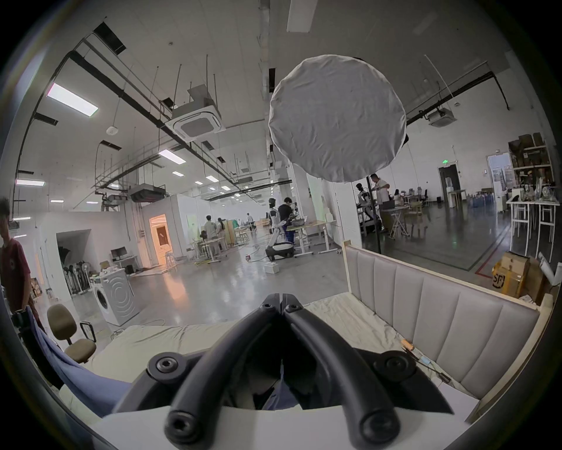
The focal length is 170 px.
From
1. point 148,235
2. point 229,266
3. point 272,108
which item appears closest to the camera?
point 272,108

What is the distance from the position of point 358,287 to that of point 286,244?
3.270 metres

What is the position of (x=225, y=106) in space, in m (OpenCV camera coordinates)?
(-1.936, -4.132, 4.628)

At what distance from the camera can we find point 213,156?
7.620m

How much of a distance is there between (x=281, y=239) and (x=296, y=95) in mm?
3937

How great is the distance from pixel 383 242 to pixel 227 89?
6.196 metres

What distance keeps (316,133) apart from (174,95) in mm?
5260

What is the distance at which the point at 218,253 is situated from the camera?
6.117m

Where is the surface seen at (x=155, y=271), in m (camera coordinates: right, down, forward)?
(-4.973, 1.816, 5.185)

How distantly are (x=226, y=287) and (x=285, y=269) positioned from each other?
1.226 meters

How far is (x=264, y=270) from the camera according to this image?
11.674 ft

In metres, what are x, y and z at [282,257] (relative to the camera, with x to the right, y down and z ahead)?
(0.024, 0.832, 4.241)

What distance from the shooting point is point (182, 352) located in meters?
0.680

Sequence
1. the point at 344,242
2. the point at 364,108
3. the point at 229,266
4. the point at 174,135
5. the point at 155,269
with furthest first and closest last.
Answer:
the point at 155,269
the point at 229,266
the point at 174,135
the point at 344,242
the point at 364,108

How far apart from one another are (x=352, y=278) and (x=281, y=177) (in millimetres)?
7470

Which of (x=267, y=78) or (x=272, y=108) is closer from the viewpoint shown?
(x=272, y=108)

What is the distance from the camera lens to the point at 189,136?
297.5cm

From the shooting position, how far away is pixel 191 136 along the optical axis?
9.877ft

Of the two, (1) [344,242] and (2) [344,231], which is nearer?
(1) [344,242]

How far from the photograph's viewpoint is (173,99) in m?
3.346

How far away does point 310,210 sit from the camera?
5.967 metres

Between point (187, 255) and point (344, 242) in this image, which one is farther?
point (187, 255)

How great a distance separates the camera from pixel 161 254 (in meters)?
6.372
